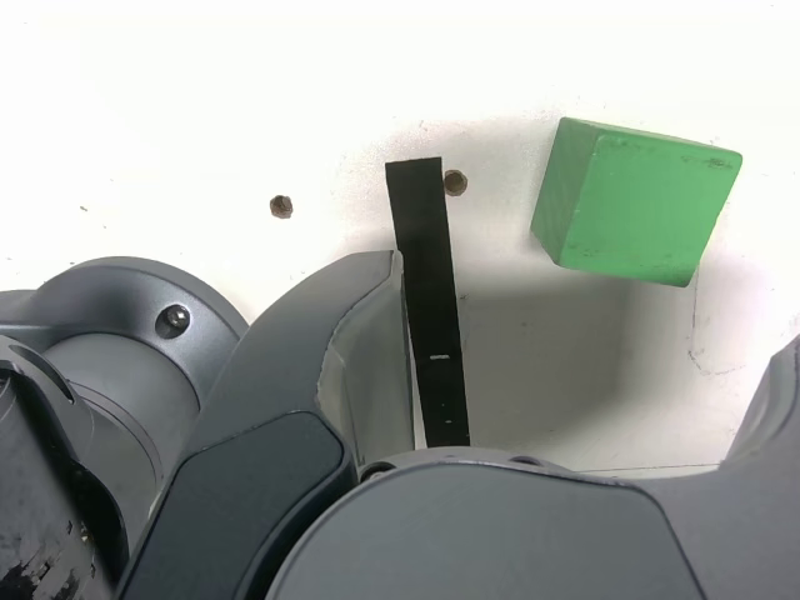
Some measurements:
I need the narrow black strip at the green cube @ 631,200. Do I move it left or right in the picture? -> Right
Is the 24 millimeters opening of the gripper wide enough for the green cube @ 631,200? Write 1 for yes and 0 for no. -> 0
